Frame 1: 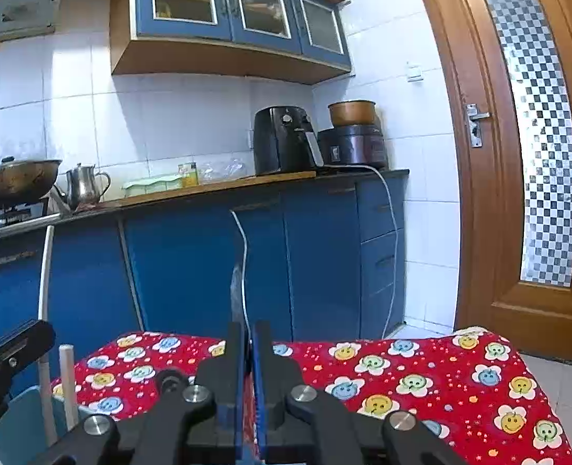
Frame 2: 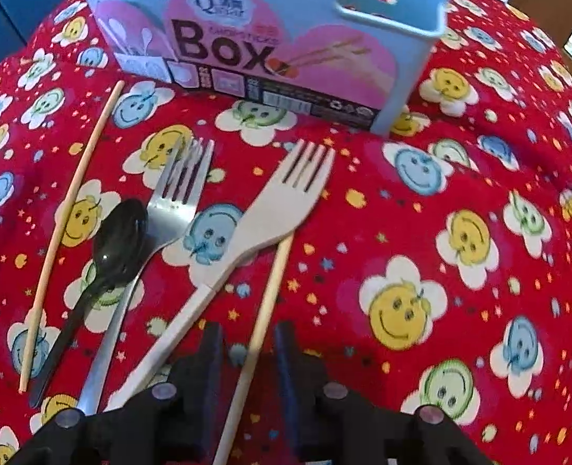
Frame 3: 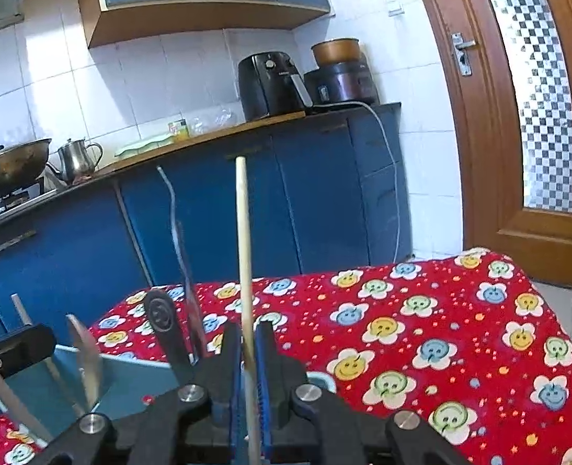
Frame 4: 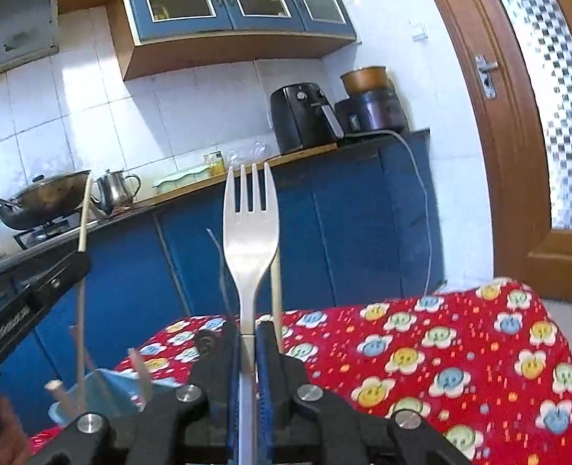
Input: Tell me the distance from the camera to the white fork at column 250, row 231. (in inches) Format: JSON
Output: {"value_in": 6.0}
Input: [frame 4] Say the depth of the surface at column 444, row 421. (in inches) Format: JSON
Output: {"value_in": 7.9}
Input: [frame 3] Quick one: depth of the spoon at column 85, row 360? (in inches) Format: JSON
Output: {"value_in": 5.3}
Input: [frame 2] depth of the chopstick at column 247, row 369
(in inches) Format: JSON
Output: {"value_in": 4.5}
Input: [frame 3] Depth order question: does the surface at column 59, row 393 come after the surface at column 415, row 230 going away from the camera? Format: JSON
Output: {"value": false}
